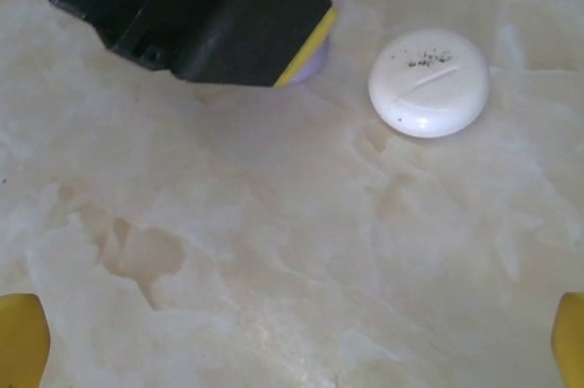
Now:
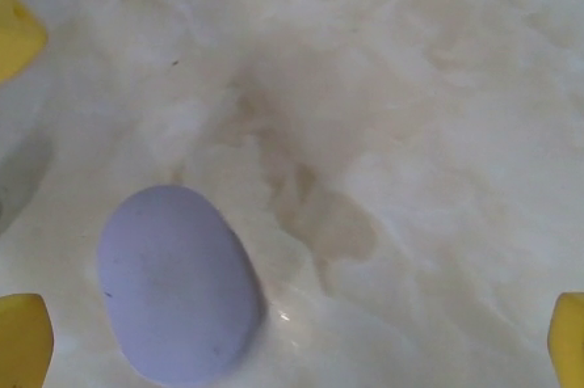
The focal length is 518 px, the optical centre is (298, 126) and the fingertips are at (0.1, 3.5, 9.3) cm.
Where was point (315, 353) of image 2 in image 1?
[156, 359]
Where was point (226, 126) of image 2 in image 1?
[52, 214]
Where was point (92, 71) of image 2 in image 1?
out of view
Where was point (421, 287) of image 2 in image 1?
[224, 273]
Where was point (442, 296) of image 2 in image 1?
[240, 273]
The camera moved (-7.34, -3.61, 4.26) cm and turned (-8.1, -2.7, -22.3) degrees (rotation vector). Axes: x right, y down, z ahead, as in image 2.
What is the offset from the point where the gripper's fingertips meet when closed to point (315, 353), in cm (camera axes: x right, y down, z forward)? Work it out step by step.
In image 1: (156, 359)
Lens distortion: small
Corrected for the turn = (156, 359) rotated by (8.1, 2.7, 22.3) degrees = (127, 213)
Disparity in x = 127 - 315 = -188 px
Pixels from centre = 127 - 298 = -171 px
Depth = (focal length * move right - pixels from centre * move ahead) / disparity = (518 * (-7.34) - (-171) * 4.26) / (-188) = (-3802.12 - (-728.46)) / (-188) = -3073.66 / (-188) = 16.3 cm
Right of the camera = (x - centre x) * depth / focal length = (315 - 298) * 16.3 / 518 = 0.5 cm
Down from the camera = (y - centre y) * depth / focal length = (353 - 126) * 16.3 / 518 = 7.1 cm
From the fingertips = (right, down, depth) - fingertips = (0.5, 7.1, 16.3) - (0.1, 3.5, 9.3) = (0.4, 3.6, 7.0) cm
Between the fingers? no
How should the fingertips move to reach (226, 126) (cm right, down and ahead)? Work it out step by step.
In image 1: (52, 214)
Lens distortion: small
Corrected for the turn = (52, 214) rotated by (8.1, 2.7, 22.3) degrees = (80, 48)
Disparity in x = 80 - 226 = -146 px
Pixels from centre = 80 - 298 = -218 px
Depth = (focal length * move right - pixels from centre * move ahead) / disparity = (518 * (-7.34) - (-218) * 4.26) / (-146) = (-3802.12 - (-928.68)) / (-146) = -2873.44 / (-146) = 19.7 cm
Right of the camera = (x - centre x) * depth / focal length = (226 - 298) * 19.7 / 518 = -2.7 cm
Down from the camera = (y - centre y) * depth / focal length = (126 - 126) * 19.7 / 518 = 0.0 cm
From the fingertips = (right, down, depth) - fingertips = (-2.7, 0.0, 19.7) - (0.1, 3.5, 9.3) = (-2.8, -3.5, 10.4) cm
Between the fingers? no
